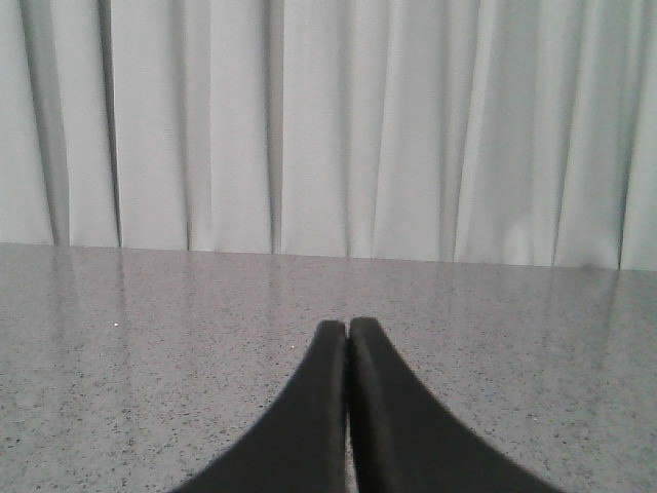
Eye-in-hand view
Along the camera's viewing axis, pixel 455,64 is 0.72 m out.
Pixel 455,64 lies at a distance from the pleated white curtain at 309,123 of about 0.22 m.
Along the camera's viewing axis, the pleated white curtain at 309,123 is 0.73 m out.
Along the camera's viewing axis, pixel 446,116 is 0.73 m out.
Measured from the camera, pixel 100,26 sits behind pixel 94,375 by 0.35 m.
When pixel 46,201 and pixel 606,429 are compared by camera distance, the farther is pixel 46,201.
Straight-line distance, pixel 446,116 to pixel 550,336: 0.35 m.
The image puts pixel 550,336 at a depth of 0.50 m.
